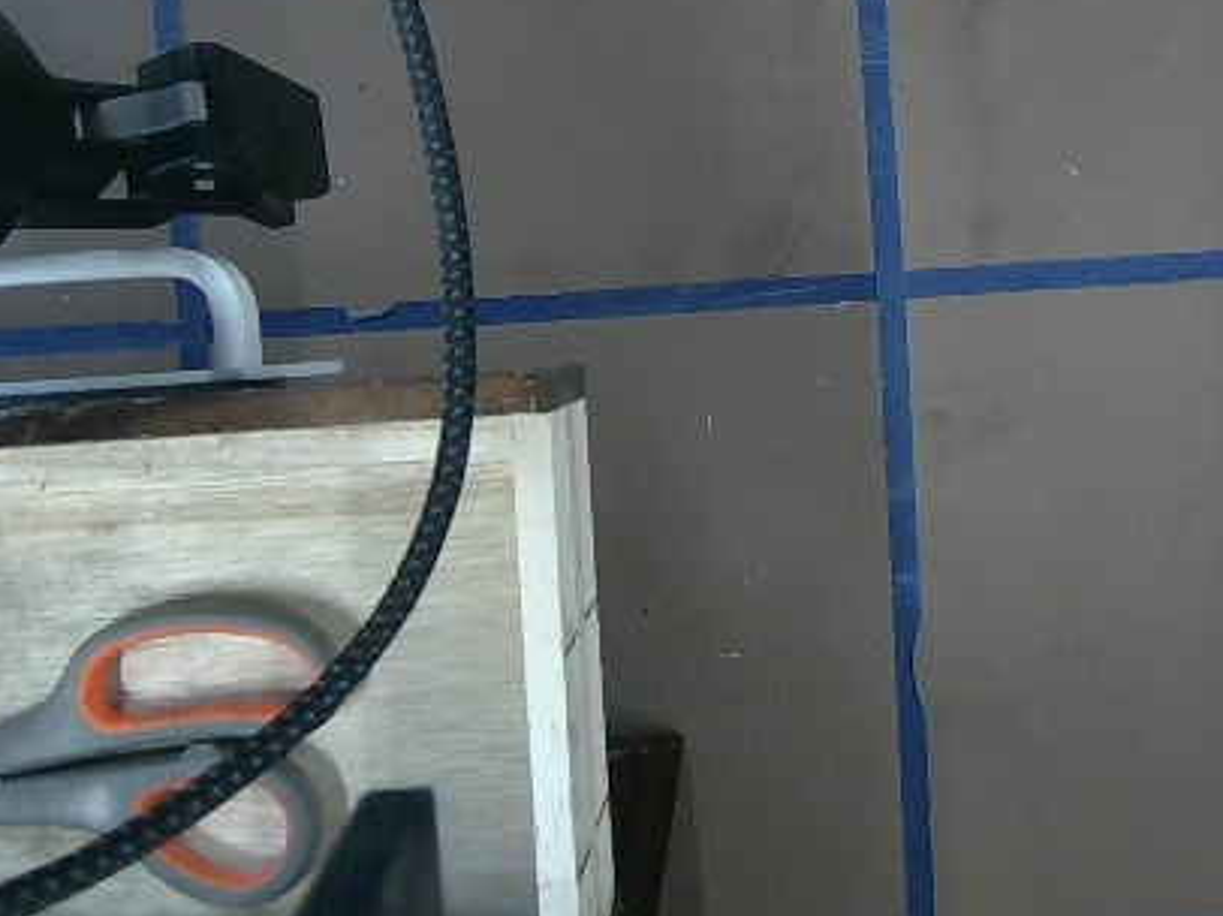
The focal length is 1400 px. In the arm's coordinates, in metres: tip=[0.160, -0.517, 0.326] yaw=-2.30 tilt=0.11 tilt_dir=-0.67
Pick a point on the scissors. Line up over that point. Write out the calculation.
Scissors: at (85, 760)
Spot straight below the gripper: (801, 465)
Gap right in the picture: about -0.197 m
Gap up in the picture: about -0.062 m
Picture right, in the arm's axes = (cos(yaw), sin(yaw)) = (cos(-2.30), sin(-2.30)) = (-0.666, -0.746)
Picture up, in the arm's axes = (-sin(yaw), cos(yaw)) = (0.746, -0.666)
Move = gap right * picture right + gap up * picture up = -0.197 * (-0.666, -0.746) + (-0.062) * (0.746, -0.666) = (0.085, 0.188) m
Target = tip + move = (0.160, -0.517) + (0.085, 0.188) = (0.245, -0.329) m
Length of the move = sqrt(0.085^2 + 0.188^2) = 0.206 m
Lined up already (within 0.02 m)? 0.206 >= 0.02, so no
